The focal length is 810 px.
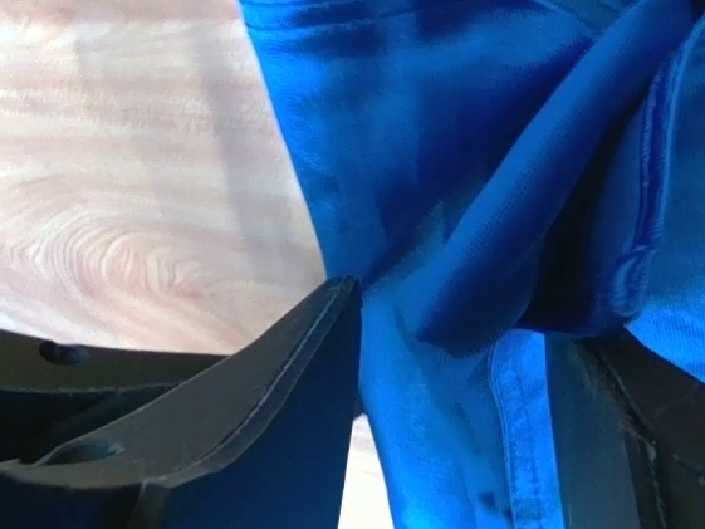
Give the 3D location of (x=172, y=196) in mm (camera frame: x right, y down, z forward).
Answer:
(-50, -20, 235)

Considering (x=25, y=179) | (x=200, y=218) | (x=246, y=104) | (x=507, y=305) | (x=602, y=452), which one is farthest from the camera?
(x=25, y=179)

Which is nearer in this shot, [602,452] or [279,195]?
[602,452]

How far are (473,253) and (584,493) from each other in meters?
0.040

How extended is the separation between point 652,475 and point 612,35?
7.0cm

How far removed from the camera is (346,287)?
0.143 m

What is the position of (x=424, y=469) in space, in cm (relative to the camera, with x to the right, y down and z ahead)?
(1.7, 4.7, 18.9)

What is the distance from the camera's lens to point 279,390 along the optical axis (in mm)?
96

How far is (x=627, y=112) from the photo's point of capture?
0.115 m

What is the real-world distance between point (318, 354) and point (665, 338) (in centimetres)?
6.6

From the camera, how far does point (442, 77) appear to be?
14.0 cm

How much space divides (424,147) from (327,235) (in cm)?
3.1

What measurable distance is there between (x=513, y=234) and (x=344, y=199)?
0.047 metres

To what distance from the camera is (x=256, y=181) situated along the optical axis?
0.210 meters

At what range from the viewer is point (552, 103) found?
0.116m

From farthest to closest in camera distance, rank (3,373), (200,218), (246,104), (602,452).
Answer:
(200,218)
(246,104)
(3,373)
(602,452)

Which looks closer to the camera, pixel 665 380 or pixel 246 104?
pixel 665 380

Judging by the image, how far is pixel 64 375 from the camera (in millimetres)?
174

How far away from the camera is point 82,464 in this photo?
7.5 cm

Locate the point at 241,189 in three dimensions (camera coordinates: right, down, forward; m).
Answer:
(-0.028, -0.020, 0.215)

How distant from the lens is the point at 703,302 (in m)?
0.135

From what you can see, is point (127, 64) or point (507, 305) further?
point (127, 64)
